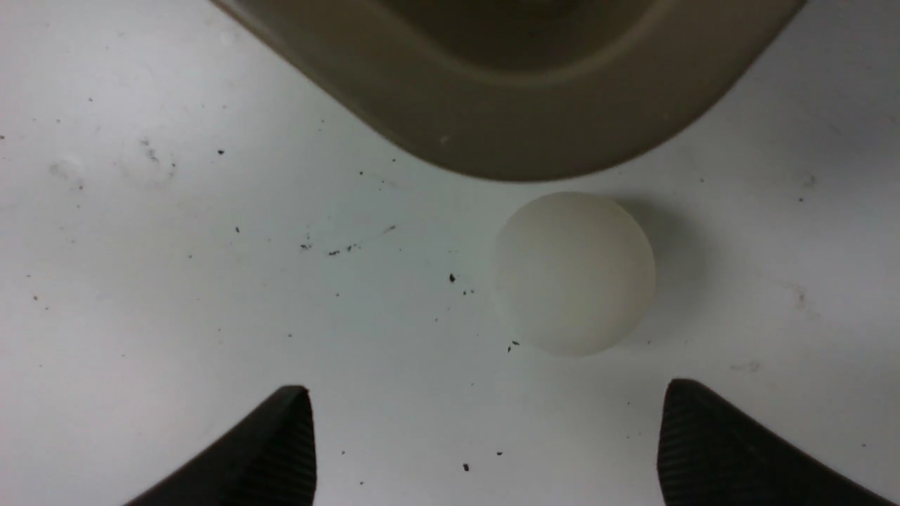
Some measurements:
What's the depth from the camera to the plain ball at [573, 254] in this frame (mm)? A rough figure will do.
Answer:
157 mm
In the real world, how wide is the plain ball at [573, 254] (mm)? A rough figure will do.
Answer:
45 mm
